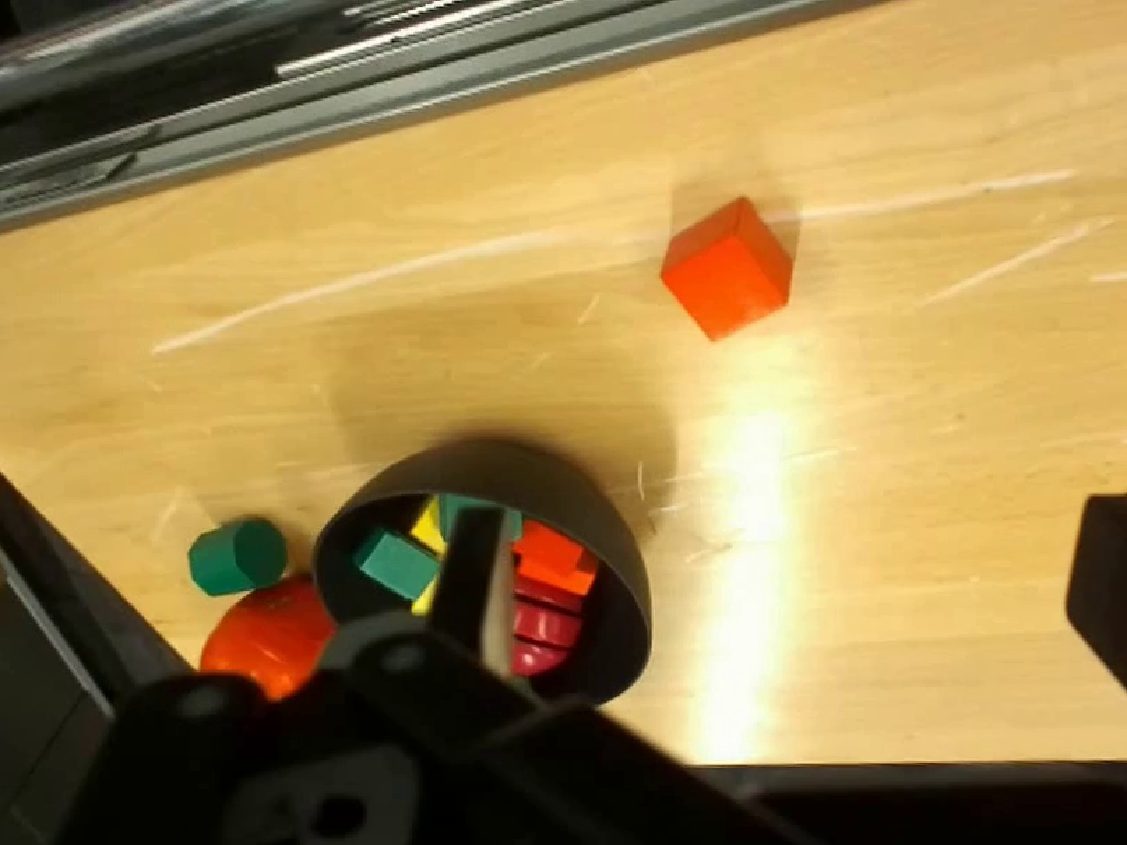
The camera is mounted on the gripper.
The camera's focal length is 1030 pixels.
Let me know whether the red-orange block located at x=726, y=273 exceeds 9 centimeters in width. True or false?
False.
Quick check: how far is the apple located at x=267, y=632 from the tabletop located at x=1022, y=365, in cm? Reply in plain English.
The distance from the apple located at x=267, y=632 to the tabletop located at x=1022, y=365 is 43.3 centimeters.
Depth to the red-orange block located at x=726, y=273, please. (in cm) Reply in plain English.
The red-orange block located at x=726, y=273 lies at roughly 38.9 centimeters from the camera.
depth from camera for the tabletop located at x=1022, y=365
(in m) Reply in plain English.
The camera is separated from the tabletop located at x=1022, y=365 by 0.421 meters.
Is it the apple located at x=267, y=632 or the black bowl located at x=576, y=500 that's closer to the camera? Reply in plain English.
Looking at the apple located at x=267, y=632 and the black bowl located at x=576, y=500, what sits nearer the lens is the black bowl.
